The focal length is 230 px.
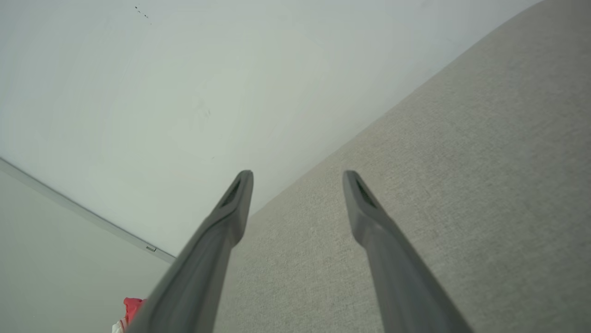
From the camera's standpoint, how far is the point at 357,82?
0.55m

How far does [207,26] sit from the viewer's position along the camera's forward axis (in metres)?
0.51

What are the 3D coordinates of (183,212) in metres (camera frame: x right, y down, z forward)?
(-0.409, 0.175, 0.826)

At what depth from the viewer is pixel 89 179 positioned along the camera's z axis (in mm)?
776

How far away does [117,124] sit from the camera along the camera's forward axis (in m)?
0.66

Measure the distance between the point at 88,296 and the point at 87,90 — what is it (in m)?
0.66

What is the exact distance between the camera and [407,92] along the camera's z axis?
21.55 inches

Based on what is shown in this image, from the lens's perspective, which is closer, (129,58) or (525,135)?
(525,135)

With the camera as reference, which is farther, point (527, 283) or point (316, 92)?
point (316, 92)

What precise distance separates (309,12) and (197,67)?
30.0 cm

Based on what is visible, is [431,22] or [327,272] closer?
[327,272]

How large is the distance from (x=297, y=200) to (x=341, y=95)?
29.8 cm

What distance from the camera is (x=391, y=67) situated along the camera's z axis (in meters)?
0.52

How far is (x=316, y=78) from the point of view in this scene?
0.55 meters

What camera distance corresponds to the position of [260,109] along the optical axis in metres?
0.60

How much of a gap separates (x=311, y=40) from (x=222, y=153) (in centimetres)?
39.7

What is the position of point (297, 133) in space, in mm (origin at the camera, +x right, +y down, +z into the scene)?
(10, -87, 628)
